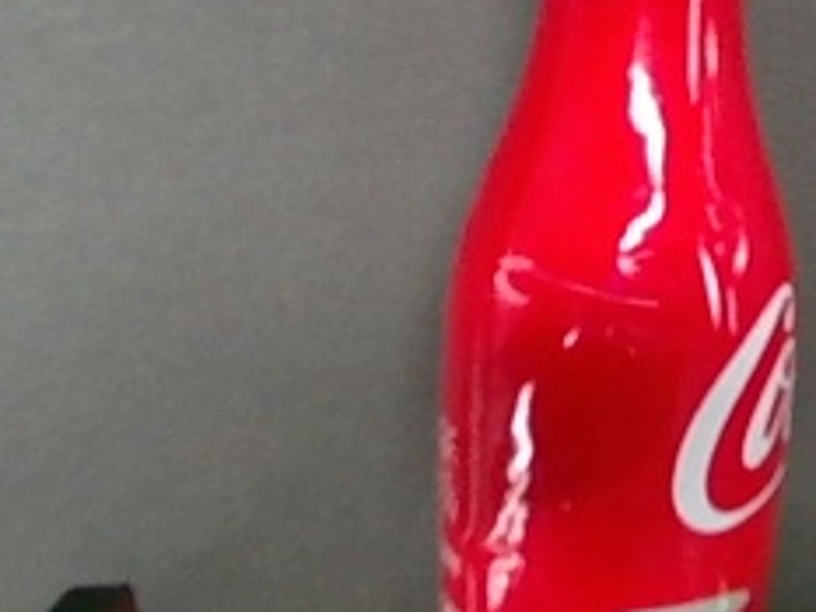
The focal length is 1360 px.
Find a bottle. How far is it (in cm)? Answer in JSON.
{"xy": [618, 330], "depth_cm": 17.5}
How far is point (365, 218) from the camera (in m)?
0.22
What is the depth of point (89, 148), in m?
0.22
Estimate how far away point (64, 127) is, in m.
0.22
